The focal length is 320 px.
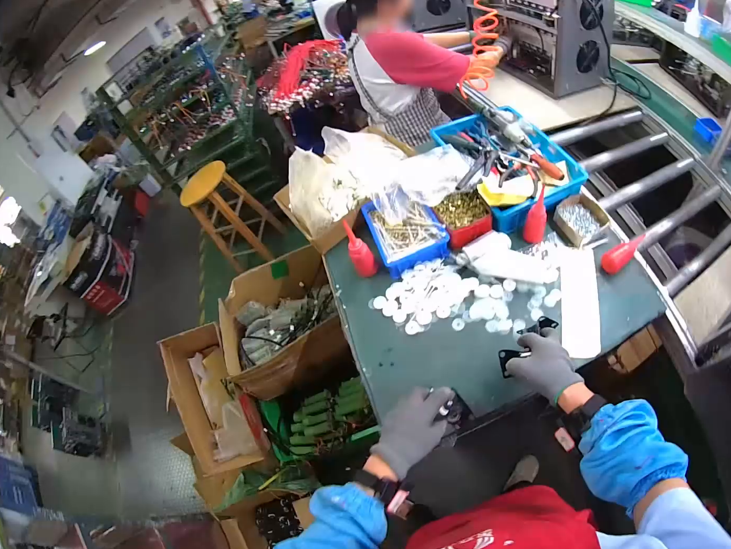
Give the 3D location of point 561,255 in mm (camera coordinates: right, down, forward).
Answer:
(442, -46, 634)

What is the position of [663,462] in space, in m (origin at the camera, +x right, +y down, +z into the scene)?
(0.321, 0.212, 0.192)

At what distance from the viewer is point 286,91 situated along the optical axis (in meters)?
1.37

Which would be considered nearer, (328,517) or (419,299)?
(328,517)

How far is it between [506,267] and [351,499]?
0.54 m

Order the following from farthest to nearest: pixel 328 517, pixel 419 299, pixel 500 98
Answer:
pixel 500 98 → pixel 419 299 → pixel 328 517

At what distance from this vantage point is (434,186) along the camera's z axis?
2.328 feet

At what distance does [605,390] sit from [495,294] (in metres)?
0.76

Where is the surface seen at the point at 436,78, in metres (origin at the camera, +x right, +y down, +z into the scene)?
(0.201, -0.612, 0.851)

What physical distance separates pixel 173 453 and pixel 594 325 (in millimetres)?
2045

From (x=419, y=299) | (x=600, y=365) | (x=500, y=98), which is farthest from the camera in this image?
(x=500, y=98)

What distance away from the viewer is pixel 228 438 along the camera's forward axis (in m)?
0.91

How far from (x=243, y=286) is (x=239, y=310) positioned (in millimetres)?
98

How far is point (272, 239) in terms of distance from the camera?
1.90 metres

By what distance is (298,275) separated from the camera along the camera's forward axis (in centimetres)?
116.2

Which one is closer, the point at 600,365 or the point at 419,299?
the point at 419,299

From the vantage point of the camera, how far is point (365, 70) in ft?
2.99

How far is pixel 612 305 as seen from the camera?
0.54 metres

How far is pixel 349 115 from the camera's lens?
66.42 inches

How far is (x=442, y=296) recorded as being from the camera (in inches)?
26.23

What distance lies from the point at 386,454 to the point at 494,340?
0.33 metres

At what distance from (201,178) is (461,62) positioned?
1258 millimetres
